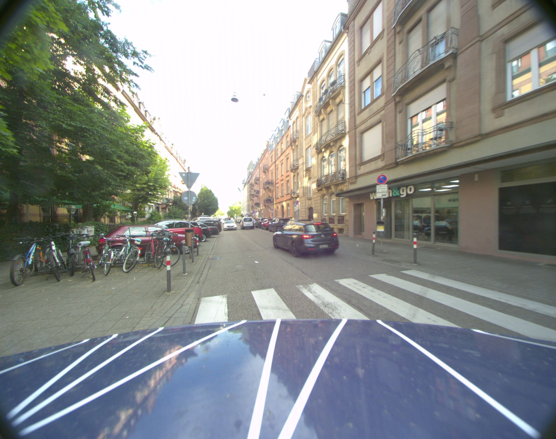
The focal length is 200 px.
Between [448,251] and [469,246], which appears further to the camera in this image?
[448,251]

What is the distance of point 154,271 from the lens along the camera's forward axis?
20.6ft

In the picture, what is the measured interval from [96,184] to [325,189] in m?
14.9

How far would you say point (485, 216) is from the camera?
6776mm

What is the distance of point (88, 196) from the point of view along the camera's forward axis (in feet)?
25.9

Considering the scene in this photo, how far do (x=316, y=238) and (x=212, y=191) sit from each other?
217 ft

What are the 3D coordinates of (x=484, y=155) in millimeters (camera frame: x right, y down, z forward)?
(7202, -2334, 6858)

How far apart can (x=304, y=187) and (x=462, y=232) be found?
16.2 m

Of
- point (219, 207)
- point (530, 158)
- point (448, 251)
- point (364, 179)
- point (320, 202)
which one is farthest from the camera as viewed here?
point (219, 207)

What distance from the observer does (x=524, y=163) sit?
5.38m

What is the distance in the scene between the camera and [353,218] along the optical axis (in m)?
13.9

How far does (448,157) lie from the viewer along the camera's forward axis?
7955 mm

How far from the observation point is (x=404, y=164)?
9.63 meters

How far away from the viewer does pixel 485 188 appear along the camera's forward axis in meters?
6.76

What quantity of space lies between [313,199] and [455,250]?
526 inches

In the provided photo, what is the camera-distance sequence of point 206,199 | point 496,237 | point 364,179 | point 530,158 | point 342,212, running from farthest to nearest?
point 206,199 → point 342,212 → point 364,179 → point 496,237 → point 530,158

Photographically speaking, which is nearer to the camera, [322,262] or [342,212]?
[322,262]

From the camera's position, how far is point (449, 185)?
29.6ft

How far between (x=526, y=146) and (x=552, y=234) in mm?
2682

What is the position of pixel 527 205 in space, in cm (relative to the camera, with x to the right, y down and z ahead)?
(738, -49, 579)

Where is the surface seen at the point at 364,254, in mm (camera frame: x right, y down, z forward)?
(3654, 1400, 8397)

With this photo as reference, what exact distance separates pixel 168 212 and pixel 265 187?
1863 cm

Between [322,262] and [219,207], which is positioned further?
[219,207]
